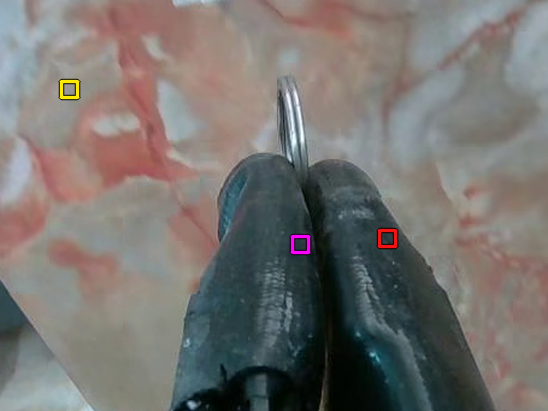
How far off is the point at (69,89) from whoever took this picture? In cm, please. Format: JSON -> {"value_cm": 23}
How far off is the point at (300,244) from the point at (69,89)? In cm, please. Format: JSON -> {"value_cm": 21}
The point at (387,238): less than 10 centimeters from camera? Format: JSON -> {"value": true}
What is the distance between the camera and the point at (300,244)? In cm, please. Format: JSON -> {"value_cm": 6}
